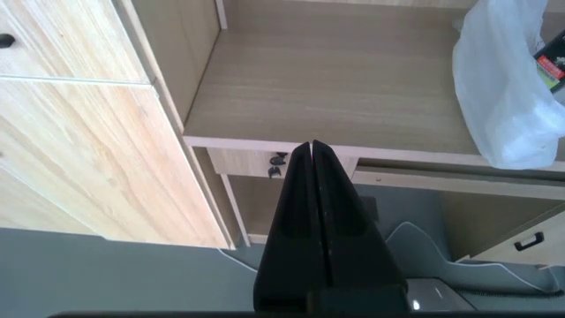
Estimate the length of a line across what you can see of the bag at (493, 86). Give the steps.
Real span ≈ 13.5 cm
Endpoints: (457, 93), (540, 78)
Span in the image = √((540 - 457)² + (93 - 78)²) = 84 px
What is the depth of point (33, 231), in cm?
119.1
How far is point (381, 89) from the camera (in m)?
0.574
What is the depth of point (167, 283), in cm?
107.8
